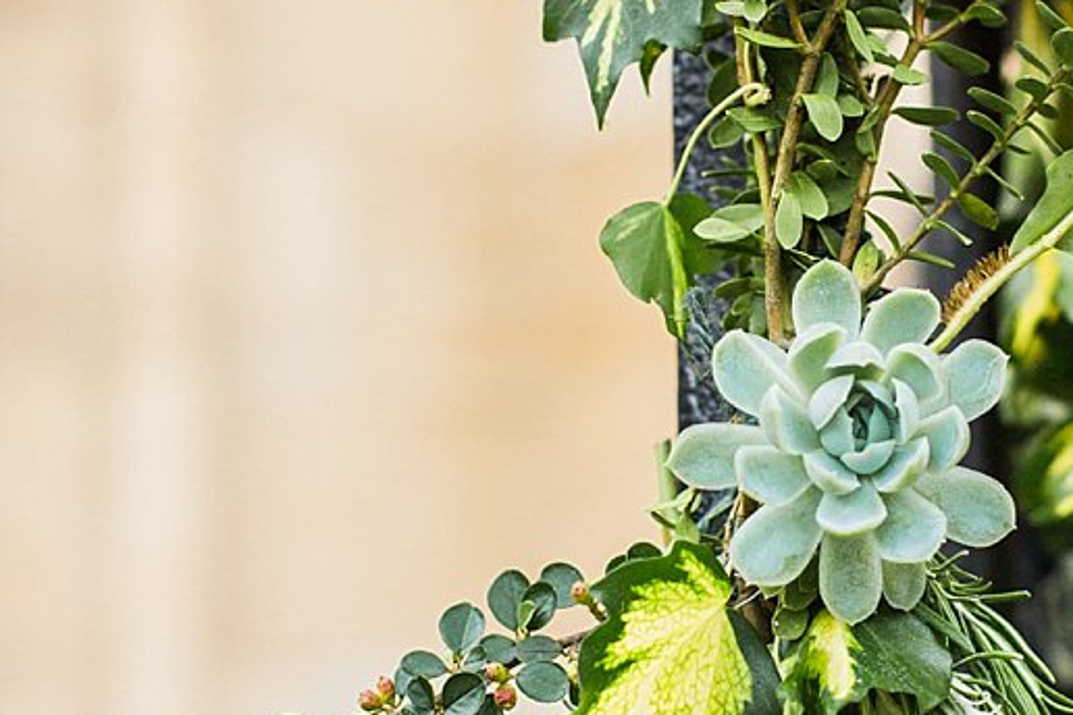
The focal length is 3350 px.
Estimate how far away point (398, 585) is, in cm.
140.6
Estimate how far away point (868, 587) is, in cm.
67.3
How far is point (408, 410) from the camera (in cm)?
142.5
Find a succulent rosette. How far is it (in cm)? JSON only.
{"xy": [851, 445], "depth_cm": 66.6}
